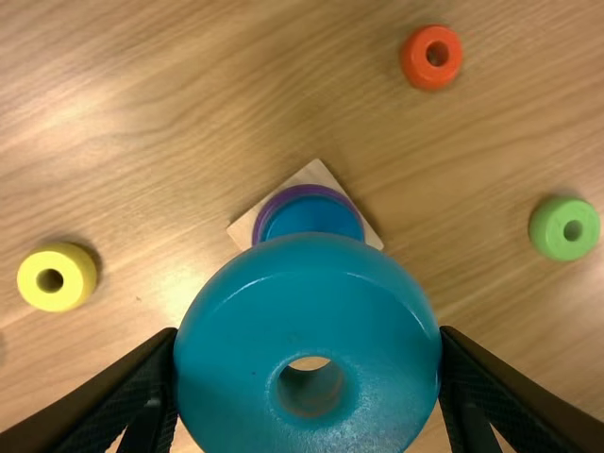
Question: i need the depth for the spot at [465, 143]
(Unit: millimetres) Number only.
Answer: 291

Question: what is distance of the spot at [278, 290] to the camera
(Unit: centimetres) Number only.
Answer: 7.4

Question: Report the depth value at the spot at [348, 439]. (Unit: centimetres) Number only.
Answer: 8.1

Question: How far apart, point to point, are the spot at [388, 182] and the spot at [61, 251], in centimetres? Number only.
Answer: 24.0

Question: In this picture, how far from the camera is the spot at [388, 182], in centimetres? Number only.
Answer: 28.8

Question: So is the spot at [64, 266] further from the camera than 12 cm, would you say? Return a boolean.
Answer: true

